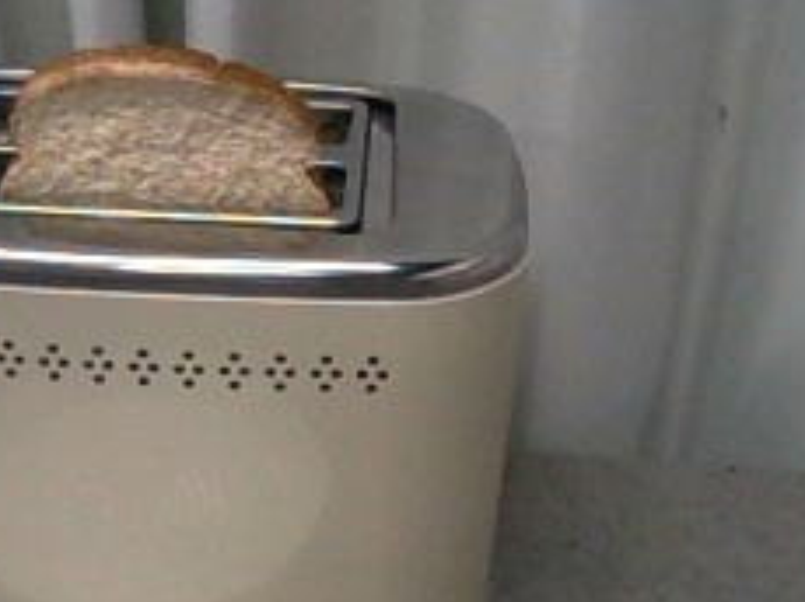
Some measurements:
Q1. Camera distance of the bread @ (117,127)? No need to be exact. Write numbers in words.
A1. Forty-one centimetres

Q2. What is the true 3D distance from the toaster @ (204,442) to the bread @ (117,127)? No need to be exact. Write numbers in words.
A2. Ten centimetres

Q3. The bread @ (117,127) — real length? No need to be exact. Write numbers in words.
A3. Nine centimetres

